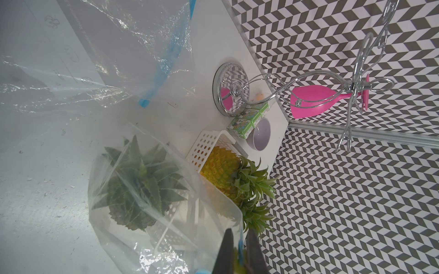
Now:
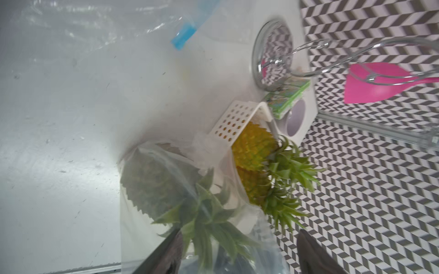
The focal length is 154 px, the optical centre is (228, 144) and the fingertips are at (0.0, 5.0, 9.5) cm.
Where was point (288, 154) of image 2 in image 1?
[246, 170]
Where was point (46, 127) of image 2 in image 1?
[44, 184]
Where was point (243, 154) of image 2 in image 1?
[212, 175]
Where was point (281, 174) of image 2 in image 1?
[243, 188]
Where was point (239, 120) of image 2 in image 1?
[206, 148]
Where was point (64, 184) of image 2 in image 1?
[60, 226]
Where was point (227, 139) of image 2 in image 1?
[197, 165]
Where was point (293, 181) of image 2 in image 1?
[256, 192]
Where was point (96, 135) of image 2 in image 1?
[84, 182]
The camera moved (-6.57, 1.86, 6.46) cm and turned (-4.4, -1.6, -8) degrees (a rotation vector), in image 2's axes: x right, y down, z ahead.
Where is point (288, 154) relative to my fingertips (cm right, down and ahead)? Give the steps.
Match in image 1: (246, 170)
Lens distortion: small
Corrected for the turn = (246, 170) rotated by (4.4, 1.6, 8) degrees = (247, 161)
Disparity in x = 247 - 288 = -41 px
Pixels from centre = 247 - 228 = 19 px
Depth = (focal length · move right - pixels from centre · move ahead) / disparity = (154 · (-6.57) - 19 · 6.46) / (-41) = (-1011.78 - 122.74) / (-41) = -1134.52 / (-41) = 27.7 cm
Right of the camera ≈ 10.8 cm
Down from the camera ≈ 1.6 cm
From the fingertips = (right, down, depth) - fingertips = (10.8, 1.6, 27.7) - (0.0, 5.0, 9.5) = (10.8, -3.4, 18.2) cm
Between the fingers? no
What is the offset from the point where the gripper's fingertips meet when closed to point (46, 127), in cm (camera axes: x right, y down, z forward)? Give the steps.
Match in image 1: (44, 184)
Lens distortion: small, but non-square pixels can throw off triangulation
Depth ≈ 18.9 cm
Right of the camera ≈ -22.5 cm
Down from the camera ≈ -2.0 cm
From the fingertips = (right, down, depth) - fingertips = (-22.5, -2.0, 18.9) - (0.0, 5.0, 9.5) = (-22.5, -7.0, 9.4) cm
Between the fingers? no
